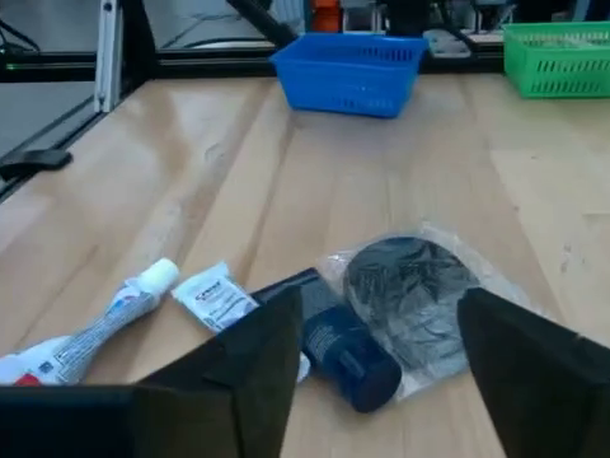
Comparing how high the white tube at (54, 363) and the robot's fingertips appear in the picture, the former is lower.
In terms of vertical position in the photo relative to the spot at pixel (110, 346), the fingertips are further up.
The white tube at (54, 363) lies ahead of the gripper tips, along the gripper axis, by 7 centimetres.
